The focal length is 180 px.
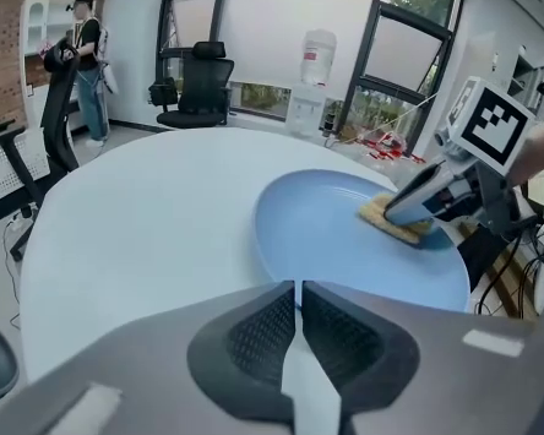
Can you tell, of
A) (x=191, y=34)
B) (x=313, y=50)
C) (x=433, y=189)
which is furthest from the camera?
(x=191, y=34)

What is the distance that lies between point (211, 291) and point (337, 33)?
2.250 m

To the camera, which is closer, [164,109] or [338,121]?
[164,109]

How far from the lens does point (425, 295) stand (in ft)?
0.435

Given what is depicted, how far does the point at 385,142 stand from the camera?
163.2 centimetres

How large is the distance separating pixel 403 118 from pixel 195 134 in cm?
222.3

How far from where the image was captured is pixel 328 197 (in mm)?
239

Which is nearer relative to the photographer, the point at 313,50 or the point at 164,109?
the point at 313,50

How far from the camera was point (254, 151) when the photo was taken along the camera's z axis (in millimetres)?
362

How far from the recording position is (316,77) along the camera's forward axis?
1201mm

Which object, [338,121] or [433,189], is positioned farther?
[338,121]

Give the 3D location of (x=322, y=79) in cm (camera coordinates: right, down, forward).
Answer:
(38.6, -111.2, 120.7)

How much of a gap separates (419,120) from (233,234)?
2.364m

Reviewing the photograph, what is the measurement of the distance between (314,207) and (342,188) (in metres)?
0.075

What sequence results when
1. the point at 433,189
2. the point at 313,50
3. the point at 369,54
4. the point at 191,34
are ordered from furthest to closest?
the point at 191,34, the point at 369,54, the point at 313,50, the point at 433,189

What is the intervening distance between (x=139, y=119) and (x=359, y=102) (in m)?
2.803

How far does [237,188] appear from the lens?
0.820ft

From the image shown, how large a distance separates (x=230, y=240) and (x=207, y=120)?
1.471 meters

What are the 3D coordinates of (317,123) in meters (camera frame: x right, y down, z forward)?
(0.370, -0.781, 1.375)

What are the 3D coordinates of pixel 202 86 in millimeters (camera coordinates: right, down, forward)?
(-691, -1210, 1468)

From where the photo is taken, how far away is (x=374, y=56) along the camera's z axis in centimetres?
129.1

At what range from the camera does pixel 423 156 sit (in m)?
1.477

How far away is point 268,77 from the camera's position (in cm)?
170.7
